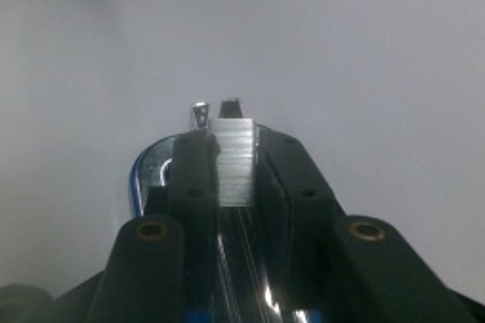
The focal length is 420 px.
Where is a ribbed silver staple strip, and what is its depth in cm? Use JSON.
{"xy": [233, 130], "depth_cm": 9.7}
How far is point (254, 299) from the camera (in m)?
0.09
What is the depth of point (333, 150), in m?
0.16
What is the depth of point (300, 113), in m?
0.17
